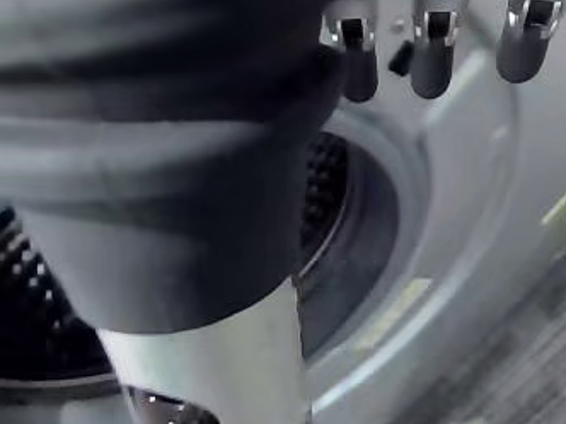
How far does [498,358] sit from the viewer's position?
619 millimetres

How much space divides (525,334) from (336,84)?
63.3 centimetres

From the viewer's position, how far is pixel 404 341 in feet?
1.674

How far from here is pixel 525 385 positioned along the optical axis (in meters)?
0.590

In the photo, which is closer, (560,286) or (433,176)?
(433,176)

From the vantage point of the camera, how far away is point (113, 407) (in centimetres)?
39.7

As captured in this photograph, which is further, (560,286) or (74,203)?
(560,286)

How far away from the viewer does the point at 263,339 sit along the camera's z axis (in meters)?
0.061

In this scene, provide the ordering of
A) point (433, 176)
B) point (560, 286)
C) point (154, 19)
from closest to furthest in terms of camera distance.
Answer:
point (154, 19)
point (433, 176)
point (560, 286)

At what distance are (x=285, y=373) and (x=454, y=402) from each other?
2.198ft

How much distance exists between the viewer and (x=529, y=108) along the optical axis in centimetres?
33.4

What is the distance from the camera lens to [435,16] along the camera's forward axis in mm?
160

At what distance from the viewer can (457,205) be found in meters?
0.375

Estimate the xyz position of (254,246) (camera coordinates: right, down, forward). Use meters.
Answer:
(-0.003, 0.003, 0.056)

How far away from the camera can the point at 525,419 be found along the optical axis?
1.921 feet

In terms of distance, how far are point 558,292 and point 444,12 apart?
1.713ft

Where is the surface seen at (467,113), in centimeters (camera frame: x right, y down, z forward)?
(11.6, -6.2, 30.7)

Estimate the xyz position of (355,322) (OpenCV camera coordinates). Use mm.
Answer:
(62, 93, 437)

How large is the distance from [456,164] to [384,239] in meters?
0.077

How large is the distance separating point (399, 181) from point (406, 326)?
8.26 inches

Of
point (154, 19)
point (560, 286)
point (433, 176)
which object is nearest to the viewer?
point (154, 19)
